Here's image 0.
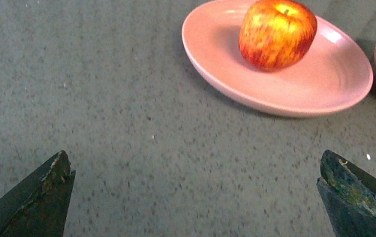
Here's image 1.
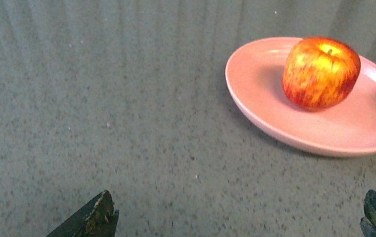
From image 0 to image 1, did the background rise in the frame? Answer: no
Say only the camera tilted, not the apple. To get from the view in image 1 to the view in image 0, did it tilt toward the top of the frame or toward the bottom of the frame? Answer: toward the bottom of the frame
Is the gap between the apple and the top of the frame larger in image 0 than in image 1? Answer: no
